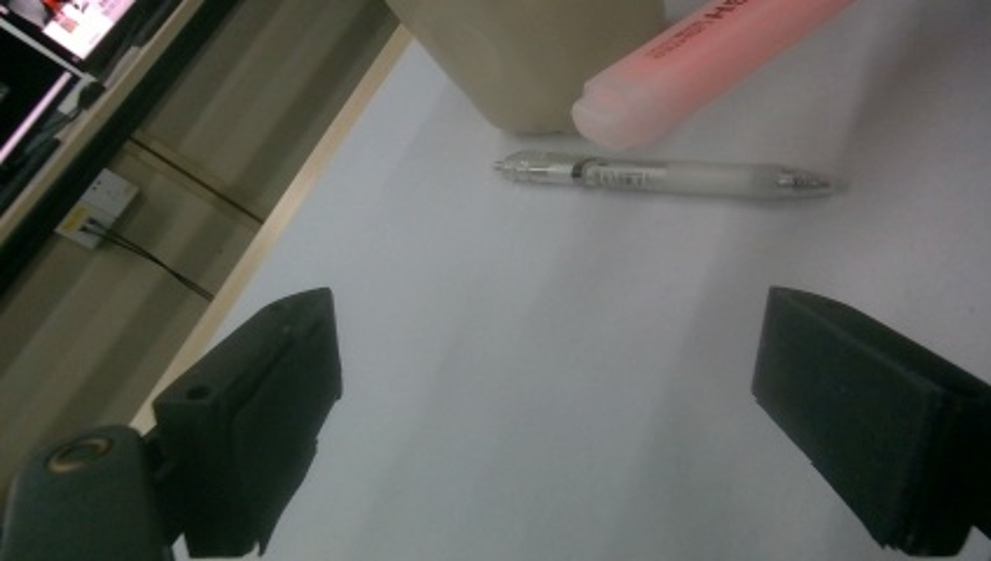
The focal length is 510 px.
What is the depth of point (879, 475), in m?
0.068
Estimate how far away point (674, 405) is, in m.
0.153
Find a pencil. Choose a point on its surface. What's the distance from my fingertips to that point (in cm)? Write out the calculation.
Where the fingertips would meet: pixel (539, 314), depth ≈ 11.4 cm
Pencil: pixel (664, 178), depth ≈ 18.8 cm
Forward = object depth − fingertip depth = 18.8 − 11.4 = 7.4 cm
Right of the fingertips ≈ 5.3 cm
Down from the fingertips ≈ -4.5 cm
Total distance = √(forward² + right² + down²) = √(7.4² + 5.3² + (-4.5)²) = 10.2 cm
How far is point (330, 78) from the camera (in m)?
1.568
